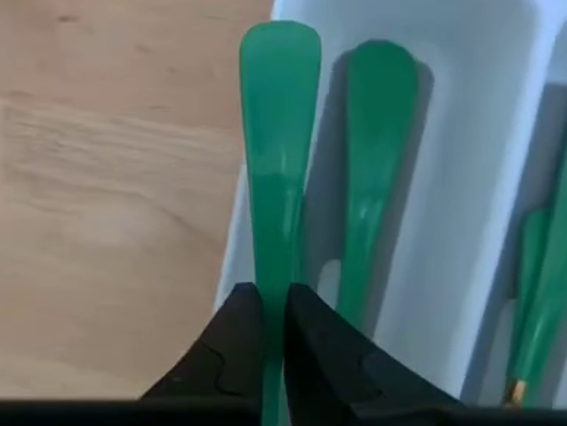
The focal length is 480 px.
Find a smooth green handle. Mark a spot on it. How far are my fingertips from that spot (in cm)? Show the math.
Where the fingertips would meet: at (271, 300), depth ~ 10.9 cm
Smooth green handle: at (279, 49), depth ~ 10.2 cm
Ahead = object depth - fingertip depth = 10.2 - 10.9 = -0.7 cm
Right of the fingertips ~ 0.1 cm
Down from the fingertips ~ -5.5 cm
Total distance = sqrt(ahead**2 + right**2 + down**2) = sqrt((-0.7)**2 + 0.1**2 + (-5.5)**2) = 5.5 cm
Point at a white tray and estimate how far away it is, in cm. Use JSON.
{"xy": [508, 21], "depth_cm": 11.3}
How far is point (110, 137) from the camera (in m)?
0.167
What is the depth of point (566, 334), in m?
0.145
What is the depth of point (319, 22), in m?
0.125
